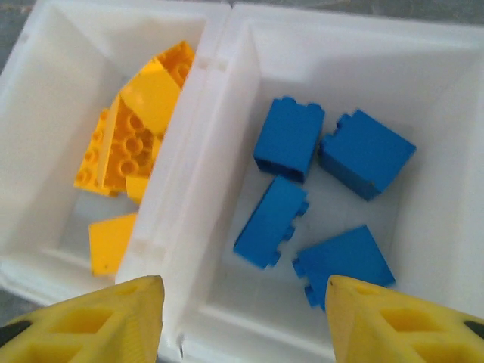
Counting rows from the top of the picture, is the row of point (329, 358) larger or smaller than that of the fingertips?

Larger

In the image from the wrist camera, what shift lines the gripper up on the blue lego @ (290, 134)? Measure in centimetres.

Right 2.5 cm / up 2.2 cm

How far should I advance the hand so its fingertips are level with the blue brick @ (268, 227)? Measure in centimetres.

About 6.4 cm

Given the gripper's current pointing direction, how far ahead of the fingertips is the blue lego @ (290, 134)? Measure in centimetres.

About 9.5 cm

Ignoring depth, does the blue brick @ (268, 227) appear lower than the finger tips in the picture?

No

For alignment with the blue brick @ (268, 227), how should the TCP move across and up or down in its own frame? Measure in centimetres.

Right 1.2 cm / down 2.1 cm

